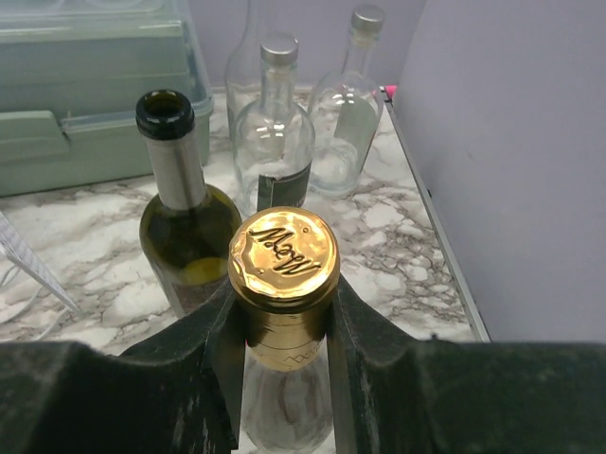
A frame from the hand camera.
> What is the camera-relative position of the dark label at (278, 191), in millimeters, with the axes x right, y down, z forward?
(-31, -43, 422)
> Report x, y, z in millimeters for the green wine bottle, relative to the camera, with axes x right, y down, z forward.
(-76, -5, 244)
